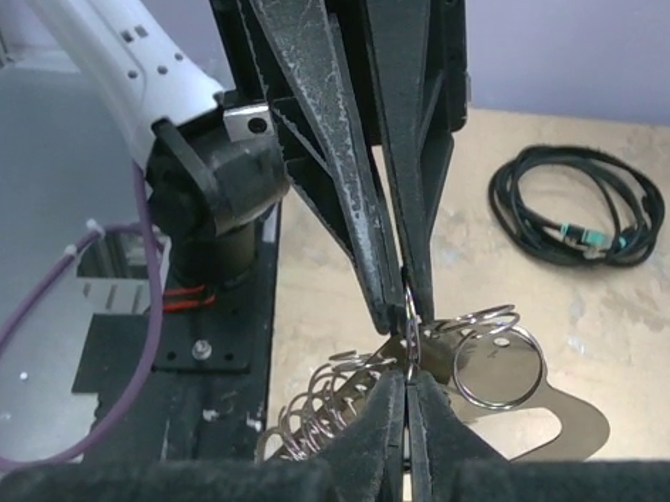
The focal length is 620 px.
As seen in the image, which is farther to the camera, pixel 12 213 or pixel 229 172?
pixel 12 213

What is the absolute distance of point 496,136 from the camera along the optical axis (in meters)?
0.68

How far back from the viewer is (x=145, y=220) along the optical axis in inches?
16.90

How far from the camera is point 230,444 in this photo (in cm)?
42.5

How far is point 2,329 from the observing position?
1.531 ft

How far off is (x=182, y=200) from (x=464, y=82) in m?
0.25

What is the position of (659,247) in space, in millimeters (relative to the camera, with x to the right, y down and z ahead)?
(323, -4, 578)

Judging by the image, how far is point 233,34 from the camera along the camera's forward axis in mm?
186

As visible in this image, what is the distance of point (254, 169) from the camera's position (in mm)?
416

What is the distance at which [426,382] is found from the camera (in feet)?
0.41

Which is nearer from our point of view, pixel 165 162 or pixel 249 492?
pixel 249 492

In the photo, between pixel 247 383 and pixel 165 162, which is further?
pixel 247 383

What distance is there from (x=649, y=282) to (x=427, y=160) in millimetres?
457

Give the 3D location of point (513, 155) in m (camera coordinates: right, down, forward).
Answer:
(0.195, -0.105, 0.656)

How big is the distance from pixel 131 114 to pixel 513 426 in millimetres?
340

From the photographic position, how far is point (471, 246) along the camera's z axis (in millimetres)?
563

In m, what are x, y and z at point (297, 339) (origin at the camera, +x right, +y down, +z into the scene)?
(-0.027, 0.069, 0.486)

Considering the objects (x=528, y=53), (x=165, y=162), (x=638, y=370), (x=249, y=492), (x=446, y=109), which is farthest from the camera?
(x=528, y=53)

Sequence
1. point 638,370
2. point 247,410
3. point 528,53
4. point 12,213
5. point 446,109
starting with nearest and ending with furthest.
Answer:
point 446,109 < point 247,410 < point 638,370 < point 12,213 < point 528,53

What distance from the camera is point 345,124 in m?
0.14

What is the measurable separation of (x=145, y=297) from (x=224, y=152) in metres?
0.15

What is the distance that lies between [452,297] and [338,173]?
1.299ft

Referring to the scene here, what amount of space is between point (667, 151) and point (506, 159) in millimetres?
214
